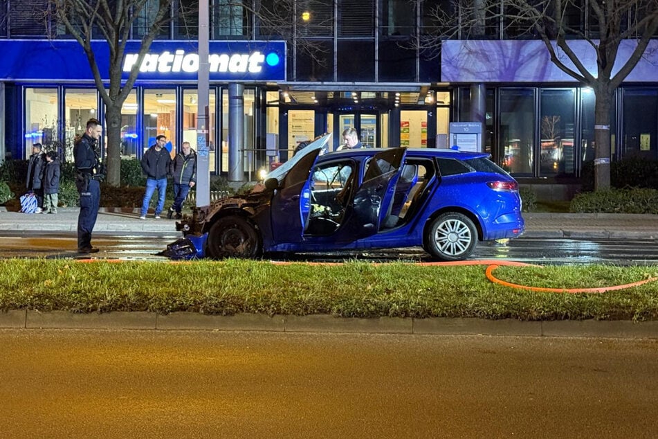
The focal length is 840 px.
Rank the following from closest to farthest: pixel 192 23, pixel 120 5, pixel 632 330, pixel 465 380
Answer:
pixel 465 380 → pixel 632 330 → pixel 120 5 → pixel 192 23

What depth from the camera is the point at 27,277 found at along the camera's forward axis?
8789mm

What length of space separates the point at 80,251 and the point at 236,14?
15579 millimetres

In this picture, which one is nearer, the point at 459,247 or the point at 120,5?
the point at 459,247

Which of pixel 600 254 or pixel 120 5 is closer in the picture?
pixel 600 254

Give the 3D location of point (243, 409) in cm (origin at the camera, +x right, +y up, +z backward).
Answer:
(-55, -122, -539)

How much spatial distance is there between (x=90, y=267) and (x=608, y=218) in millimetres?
14233

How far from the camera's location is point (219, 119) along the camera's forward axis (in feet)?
90.9

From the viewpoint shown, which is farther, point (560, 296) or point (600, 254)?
point (600, 254)

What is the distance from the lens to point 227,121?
27812mm

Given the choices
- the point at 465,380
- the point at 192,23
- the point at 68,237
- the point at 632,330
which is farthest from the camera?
the point at 192,23

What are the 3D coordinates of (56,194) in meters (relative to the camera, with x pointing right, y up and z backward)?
(-6.53, 0.59, -20.14)

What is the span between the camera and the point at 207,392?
18.9 ft

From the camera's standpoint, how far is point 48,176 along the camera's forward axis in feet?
65.2

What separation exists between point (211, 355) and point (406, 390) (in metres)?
1.75

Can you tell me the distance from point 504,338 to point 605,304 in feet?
3.51

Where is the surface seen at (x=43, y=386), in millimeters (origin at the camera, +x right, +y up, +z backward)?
(-1993, -1168, -5879)

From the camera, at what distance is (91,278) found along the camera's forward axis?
8.70 meters

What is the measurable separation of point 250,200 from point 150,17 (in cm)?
1751

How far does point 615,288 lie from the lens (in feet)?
27.6

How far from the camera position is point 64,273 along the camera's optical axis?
8.95 metres

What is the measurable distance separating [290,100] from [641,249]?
1609 cm

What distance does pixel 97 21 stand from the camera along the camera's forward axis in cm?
2592
